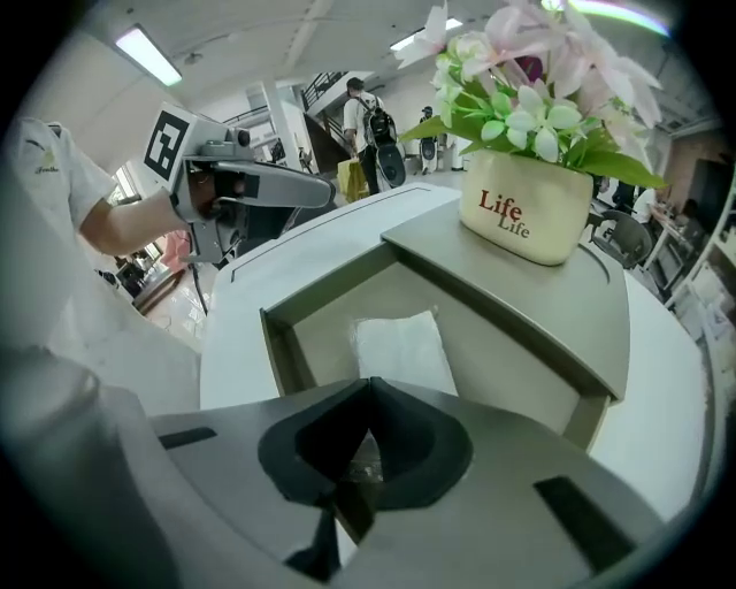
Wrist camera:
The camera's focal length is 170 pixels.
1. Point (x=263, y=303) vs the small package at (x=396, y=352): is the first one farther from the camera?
yes
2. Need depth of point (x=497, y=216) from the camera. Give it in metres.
about 0.119 metres
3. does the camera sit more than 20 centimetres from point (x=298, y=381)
no
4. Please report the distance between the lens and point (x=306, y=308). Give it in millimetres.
about 169 millimetres
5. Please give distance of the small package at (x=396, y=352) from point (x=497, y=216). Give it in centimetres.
about 14.0 centimetres
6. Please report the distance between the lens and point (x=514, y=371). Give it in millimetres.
about 102 millimetres
